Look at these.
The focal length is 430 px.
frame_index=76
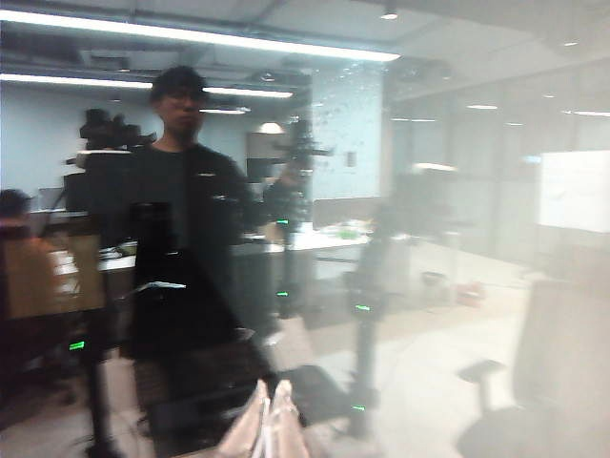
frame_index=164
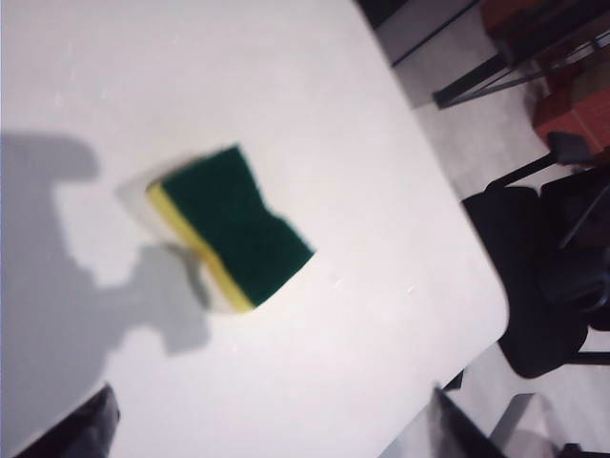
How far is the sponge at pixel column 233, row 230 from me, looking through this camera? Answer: Depth: 0.30 m.
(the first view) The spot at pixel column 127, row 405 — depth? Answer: About 1.24 m.
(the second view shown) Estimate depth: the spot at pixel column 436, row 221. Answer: Its depth is about 0.49 m.
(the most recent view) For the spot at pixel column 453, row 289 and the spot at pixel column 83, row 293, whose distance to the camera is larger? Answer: That's the spot at pixel column 453, row 289.
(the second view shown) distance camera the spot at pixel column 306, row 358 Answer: The spot at pixel column 306, row 358 sits about 0.33 m away.
